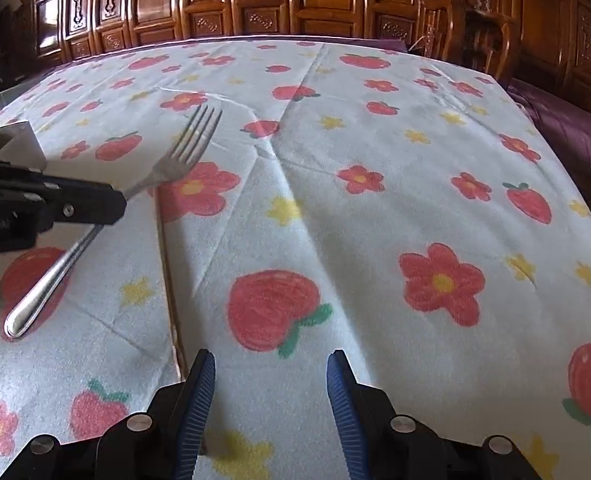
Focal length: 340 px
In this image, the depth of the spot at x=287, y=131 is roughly 291 millimeters.
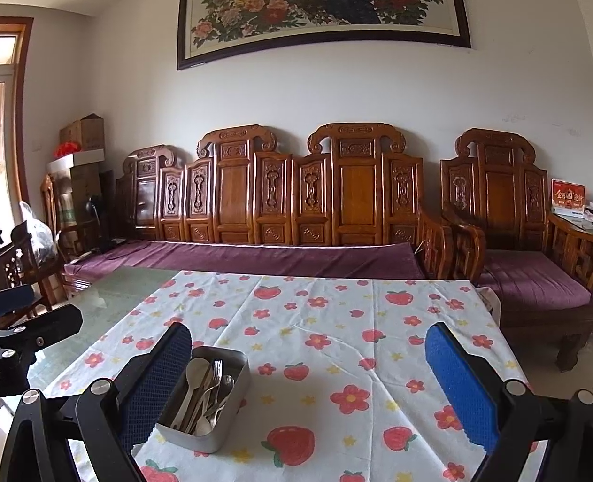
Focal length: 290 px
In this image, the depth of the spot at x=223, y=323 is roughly 699 millimeters.
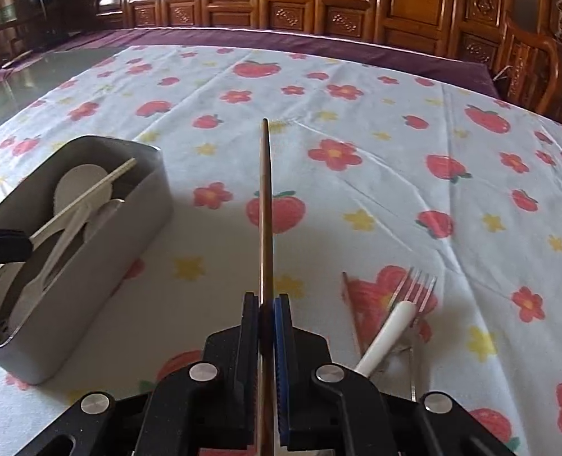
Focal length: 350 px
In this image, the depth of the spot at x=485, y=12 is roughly 843 millimeters.
